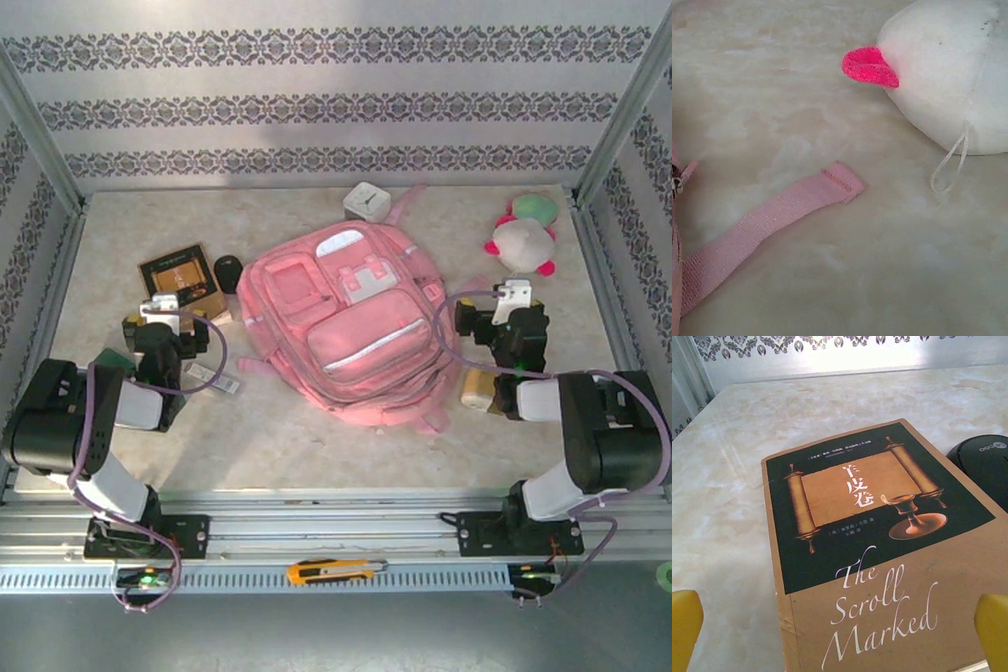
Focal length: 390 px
* **L/R of the loose strap seen at (771, 222) w.r.t. gripper:** left
* **gap fingertips the white-and-pink plush toy seen at (984, 78):** 0.154 m
* **the loose strap seen at (771, 222) approach depth from the fingertips:** 0.104 m
